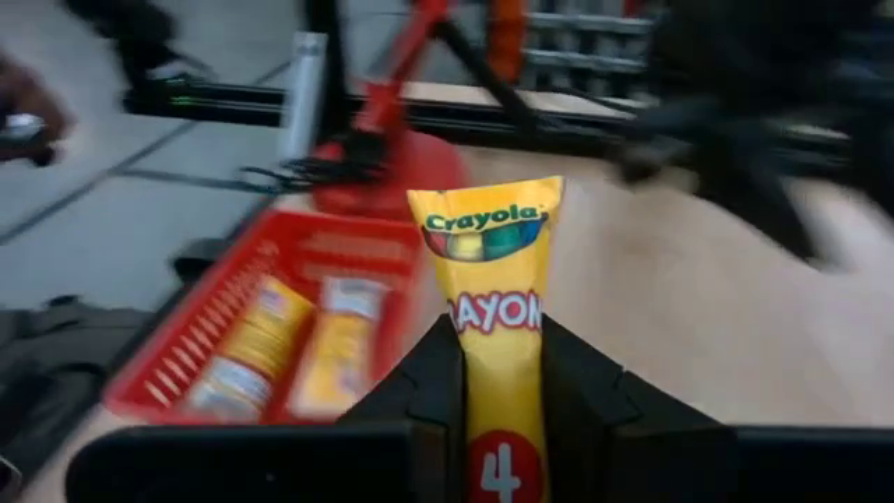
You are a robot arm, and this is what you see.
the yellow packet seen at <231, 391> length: 3 inches
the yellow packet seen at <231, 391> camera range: 9 inches
